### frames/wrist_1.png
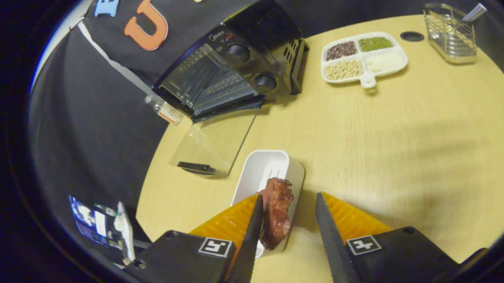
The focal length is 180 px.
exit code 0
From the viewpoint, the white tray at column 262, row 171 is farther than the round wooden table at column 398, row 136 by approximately 9 cm.
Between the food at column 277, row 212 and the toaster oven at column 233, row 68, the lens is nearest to the food.
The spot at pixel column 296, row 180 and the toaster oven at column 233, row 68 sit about 22 cm from each other.
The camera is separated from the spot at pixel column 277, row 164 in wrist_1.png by 24 cm.
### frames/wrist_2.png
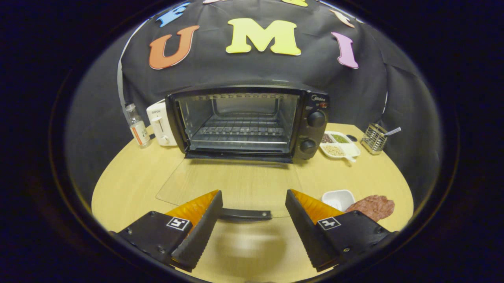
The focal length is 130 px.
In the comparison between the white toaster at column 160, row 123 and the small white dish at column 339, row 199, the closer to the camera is the small white dish.
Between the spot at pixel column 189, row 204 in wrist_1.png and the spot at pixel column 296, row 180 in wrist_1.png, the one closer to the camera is the spot at pixel column 296, row 180 in wrist_1.png.
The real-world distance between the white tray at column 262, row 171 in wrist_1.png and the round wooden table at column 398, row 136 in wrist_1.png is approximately 19 cm.
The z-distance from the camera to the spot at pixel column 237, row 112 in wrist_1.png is 39 cm.
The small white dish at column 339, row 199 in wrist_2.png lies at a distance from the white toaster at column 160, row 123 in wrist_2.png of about 49 cm.
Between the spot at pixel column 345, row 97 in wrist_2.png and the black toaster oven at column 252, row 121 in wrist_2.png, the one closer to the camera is the black toaster oven at column 252, row 121 in wrist_2.png.
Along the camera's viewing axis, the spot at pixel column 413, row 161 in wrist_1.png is 12 cm out.
